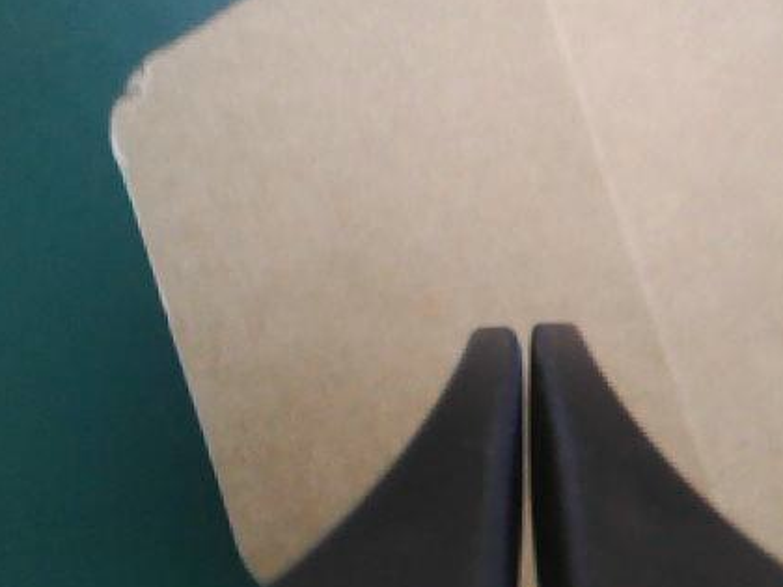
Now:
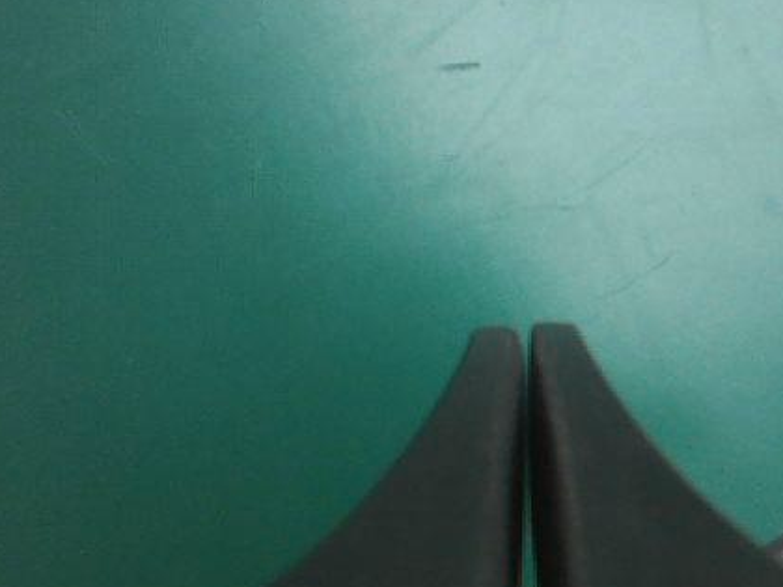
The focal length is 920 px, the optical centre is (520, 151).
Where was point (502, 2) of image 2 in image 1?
hidden
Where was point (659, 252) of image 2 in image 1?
hidden
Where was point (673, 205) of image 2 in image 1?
hidden
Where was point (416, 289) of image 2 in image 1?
hidden
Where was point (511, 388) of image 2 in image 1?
on the gripper
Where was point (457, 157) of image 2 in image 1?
hidden
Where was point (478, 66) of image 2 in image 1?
hidden
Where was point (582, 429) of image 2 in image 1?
on the gripper
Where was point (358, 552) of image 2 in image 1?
on the gripper
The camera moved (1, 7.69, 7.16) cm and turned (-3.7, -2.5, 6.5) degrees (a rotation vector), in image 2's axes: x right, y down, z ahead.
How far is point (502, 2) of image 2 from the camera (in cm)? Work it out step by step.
Same point in image 1: hidden, so can't triangulate
Depth by eye ≈ 21.4 cm
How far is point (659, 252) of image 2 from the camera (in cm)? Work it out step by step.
Same point in image 1: hidden, so can't triangulate
Depth by eye ≈ 21.1 cm
